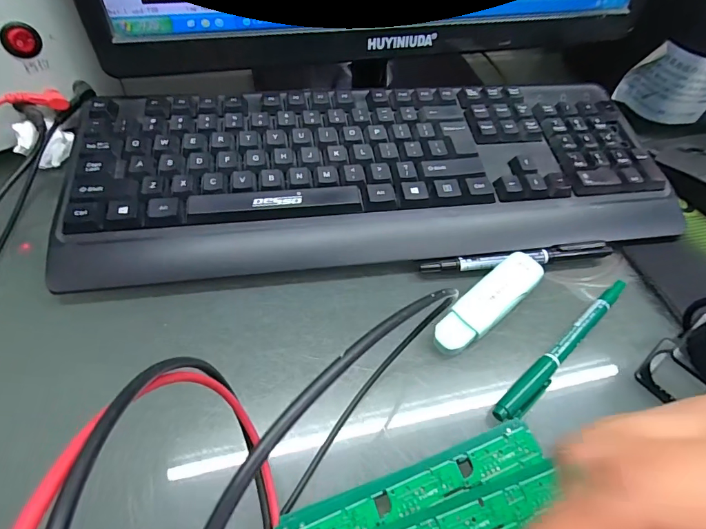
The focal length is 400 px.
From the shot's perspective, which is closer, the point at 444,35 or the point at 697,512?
the point at 697,512

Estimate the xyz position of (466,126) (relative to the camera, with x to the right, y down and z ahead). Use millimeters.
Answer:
(90, -110, 320)

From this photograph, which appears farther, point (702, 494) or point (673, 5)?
point (673, 5)

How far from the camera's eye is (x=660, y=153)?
1.170 feet

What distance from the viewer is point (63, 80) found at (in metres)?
0.303

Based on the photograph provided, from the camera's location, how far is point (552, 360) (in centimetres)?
23.5

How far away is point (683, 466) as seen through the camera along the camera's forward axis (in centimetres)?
8.8

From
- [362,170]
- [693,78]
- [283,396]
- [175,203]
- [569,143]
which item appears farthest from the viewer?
[693,78]

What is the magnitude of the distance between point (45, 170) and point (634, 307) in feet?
1.450

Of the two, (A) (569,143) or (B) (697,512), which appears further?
(A) (569,143)

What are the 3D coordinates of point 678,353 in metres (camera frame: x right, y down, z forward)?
(0.177, 0.048, 0.219)

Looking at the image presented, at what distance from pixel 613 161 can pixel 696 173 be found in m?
0.075

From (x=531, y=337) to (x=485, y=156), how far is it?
14.3 centimetres

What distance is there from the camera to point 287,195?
0.879ft

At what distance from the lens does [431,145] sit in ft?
1.000

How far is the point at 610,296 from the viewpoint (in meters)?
0.270

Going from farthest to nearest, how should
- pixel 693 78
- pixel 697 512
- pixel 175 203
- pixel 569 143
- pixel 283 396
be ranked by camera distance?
1. pixel 693 78
2. pixel 569 143
3. pixel 175 203
4. pixel 283 396
5. pixel 697 512

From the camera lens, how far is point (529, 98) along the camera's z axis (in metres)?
0.347

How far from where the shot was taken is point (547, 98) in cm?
35.1

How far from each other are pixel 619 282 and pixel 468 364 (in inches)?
5.06

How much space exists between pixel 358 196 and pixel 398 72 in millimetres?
220

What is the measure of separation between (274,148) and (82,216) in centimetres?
12.9

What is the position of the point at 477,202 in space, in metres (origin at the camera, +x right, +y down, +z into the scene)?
(0.089, -0.044, 0.288)
